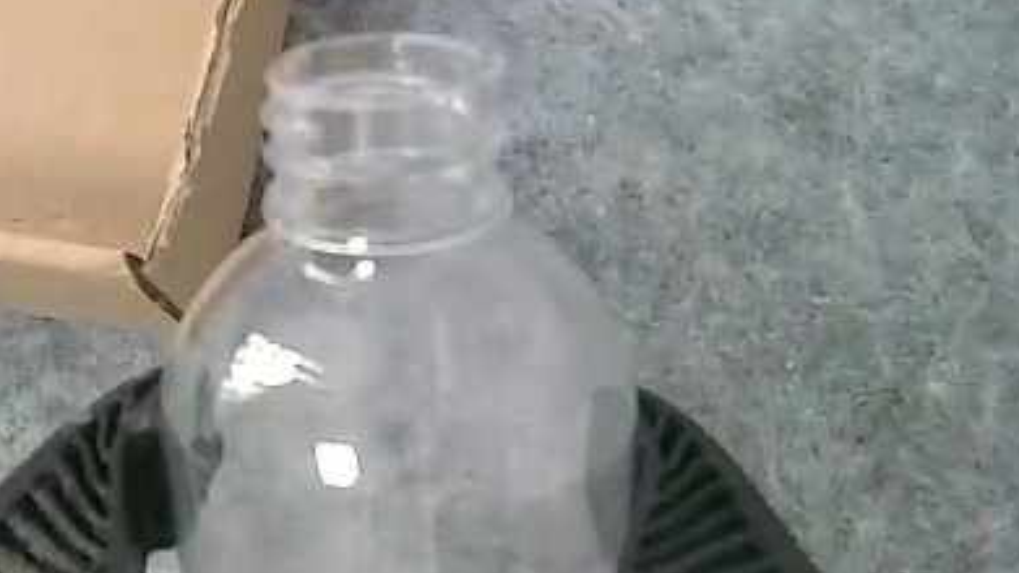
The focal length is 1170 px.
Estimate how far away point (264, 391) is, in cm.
11.4
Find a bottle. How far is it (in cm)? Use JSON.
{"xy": [400, 402], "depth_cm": 11.2}
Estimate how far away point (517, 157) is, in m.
0.229
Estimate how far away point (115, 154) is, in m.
0.237
